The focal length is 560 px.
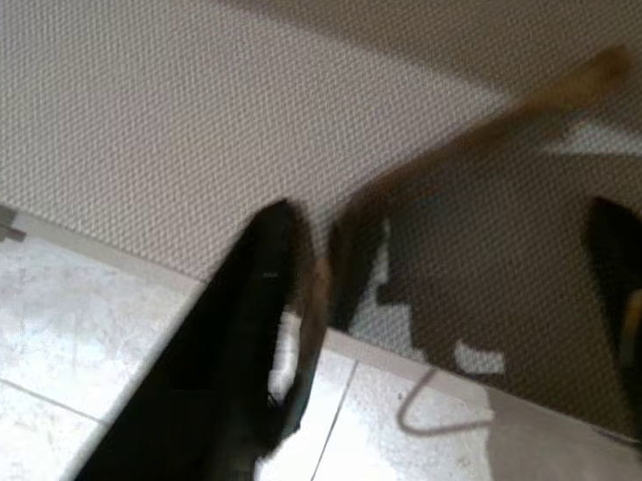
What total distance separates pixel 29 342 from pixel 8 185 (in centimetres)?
53.1

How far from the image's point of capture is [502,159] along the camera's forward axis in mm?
125

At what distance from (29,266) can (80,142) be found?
550mm

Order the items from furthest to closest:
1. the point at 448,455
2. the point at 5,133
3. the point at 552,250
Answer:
the point at 448,455, the point at 5,133, the point at 552,250

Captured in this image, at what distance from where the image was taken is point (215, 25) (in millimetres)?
142

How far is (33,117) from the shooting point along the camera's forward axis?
0.470ft

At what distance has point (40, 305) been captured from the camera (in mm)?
618

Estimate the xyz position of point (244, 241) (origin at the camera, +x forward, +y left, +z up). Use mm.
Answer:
(104, 13, 0)

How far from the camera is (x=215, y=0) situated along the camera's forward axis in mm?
144

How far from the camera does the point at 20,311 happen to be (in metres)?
0.619

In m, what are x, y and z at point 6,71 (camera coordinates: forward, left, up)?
(0.147, 0.076, 0.041)

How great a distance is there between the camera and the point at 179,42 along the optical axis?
0.468ft

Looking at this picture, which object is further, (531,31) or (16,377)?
(16,377)

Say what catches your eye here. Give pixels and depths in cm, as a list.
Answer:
- thin tan cardboard scrap (531, 103): 12.5 cm

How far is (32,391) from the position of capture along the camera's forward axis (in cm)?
59.7

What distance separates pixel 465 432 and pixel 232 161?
47.4 centimetres

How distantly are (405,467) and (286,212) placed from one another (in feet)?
1.588

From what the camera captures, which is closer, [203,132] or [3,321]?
[203,132]
